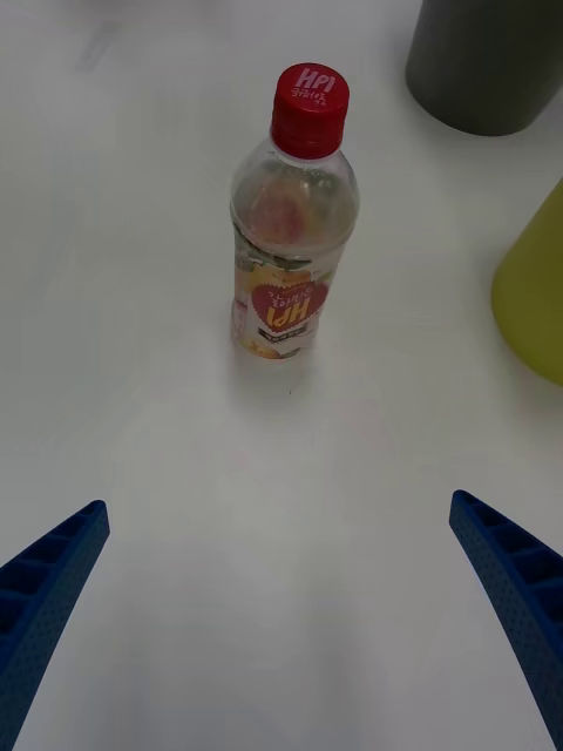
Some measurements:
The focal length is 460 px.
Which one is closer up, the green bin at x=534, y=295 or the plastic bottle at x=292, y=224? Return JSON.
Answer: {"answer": "plastic bottle"}
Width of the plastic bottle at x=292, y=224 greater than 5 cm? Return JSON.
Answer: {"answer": true}
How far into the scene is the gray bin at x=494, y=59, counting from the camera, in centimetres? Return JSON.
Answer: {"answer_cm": 40.3}
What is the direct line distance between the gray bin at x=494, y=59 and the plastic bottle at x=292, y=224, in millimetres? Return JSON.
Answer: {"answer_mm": 335}
